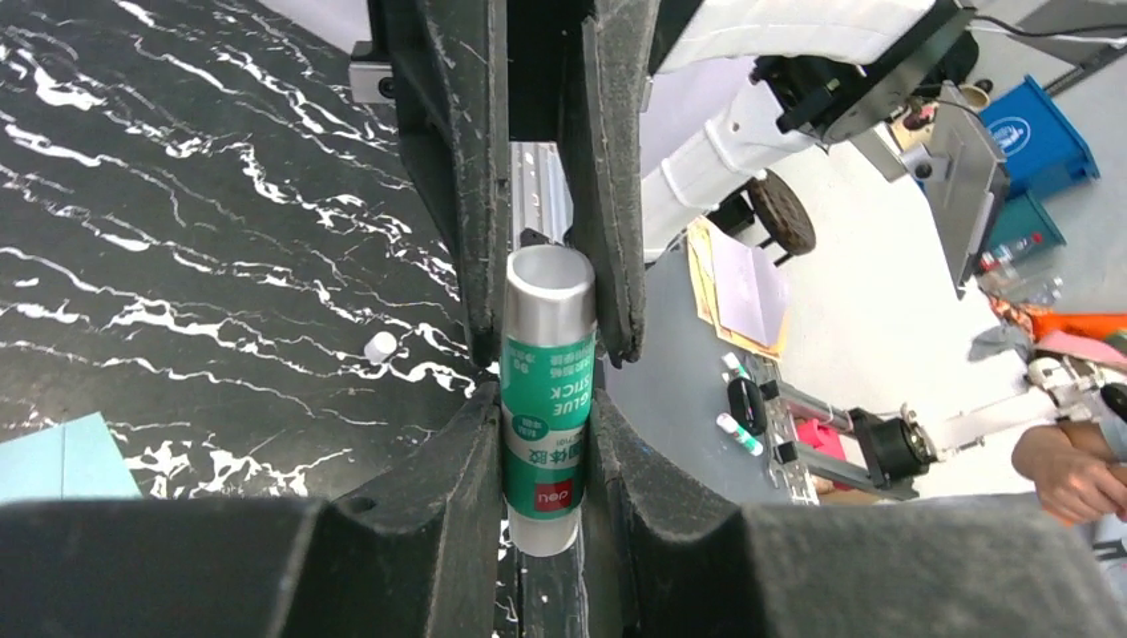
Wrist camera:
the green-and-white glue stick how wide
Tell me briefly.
The green-and-white glue stick is roughly 1.9 cm across.
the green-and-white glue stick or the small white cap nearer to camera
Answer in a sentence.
In this photo, of the green-and-white glue stick and the small white cap, the one closer to the camera is the green-and-white glue stick.
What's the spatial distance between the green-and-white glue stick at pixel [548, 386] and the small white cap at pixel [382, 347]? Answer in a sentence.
The segment joining the green-and-white glue stick and the small white cap has a length of 40.3 cm.
